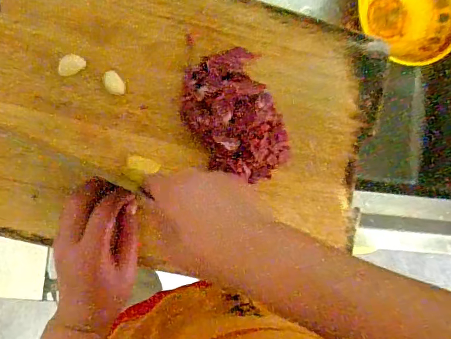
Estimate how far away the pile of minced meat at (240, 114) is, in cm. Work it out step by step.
Endpoints: (204, 56), (260, 180)
Physical span ≈ 14.7 cm
Span in the image = √((260 - 204)² + (180 - 56)²) = 136 px
Focal length ≈ 380 px
Depth = focal length · physical span / span in the image = 380 · 14.7 / 136 = 41.1 cm
